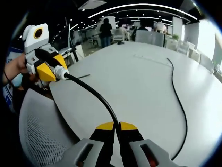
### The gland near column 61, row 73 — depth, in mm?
93 millimeters

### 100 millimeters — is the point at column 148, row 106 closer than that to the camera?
Nope

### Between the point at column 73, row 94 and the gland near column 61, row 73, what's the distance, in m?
0.245 meters

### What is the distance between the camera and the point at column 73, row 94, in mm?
304 millimeters

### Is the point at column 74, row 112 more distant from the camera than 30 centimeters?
Nope

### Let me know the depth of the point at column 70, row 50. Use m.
0.519 meters

